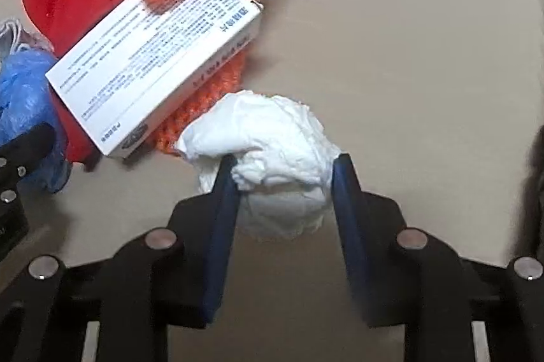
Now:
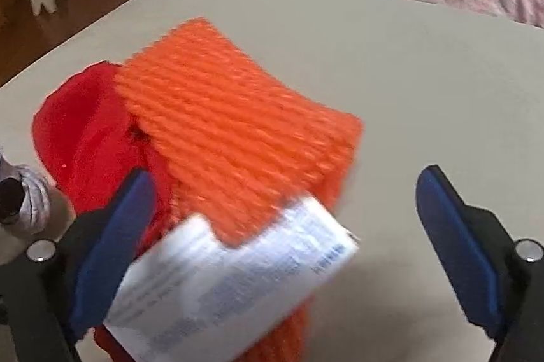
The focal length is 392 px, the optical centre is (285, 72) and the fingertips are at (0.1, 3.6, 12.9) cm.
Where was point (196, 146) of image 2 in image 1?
out of view
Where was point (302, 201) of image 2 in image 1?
out of view
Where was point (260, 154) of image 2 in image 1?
out of view
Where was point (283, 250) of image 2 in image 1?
[197, 13]
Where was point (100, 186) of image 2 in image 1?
[75, 18]
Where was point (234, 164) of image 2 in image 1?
out of view
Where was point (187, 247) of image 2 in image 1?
[124, 17]
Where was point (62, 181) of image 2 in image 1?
[46, 27]
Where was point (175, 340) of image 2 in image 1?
[109, 94]
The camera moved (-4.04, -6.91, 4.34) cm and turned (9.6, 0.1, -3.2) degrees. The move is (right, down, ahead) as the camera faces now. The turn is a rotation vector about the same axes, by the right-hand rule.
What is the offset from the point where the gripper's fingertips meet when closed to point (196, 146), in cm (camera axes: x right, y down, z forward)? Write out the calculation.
Same point in image 1: out of view, so can't triangulate
Estimated depth ≈ 15.6 cm
Right of the camera ≈ -3.7 cm
Down from the camera ≈ 3.1 cm
From the fingertips = (right, down, depth) − fingertips = (-3.7, 3.1, 15.6) − (0.1, 3.6, 12.9) = (-3.8, -0.5, 2.7) cm
Between the fingers? no
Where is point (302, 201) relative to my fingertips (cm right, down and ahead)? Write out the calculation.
Same point in image 1: out of view, so can't triangulate
Estimated depth ≈ 15.0 cm
Right of the camera ≈ 0.7 cm
Down from the camera ≈ 5.1 cm
From the fingertips = (right, down, depth) − fingertips = (0.7, 5.1, 15.0) − (0.1, 3.6, 12.9) = (0.6, 1.5, 2.1) cm
Between the fingers? no
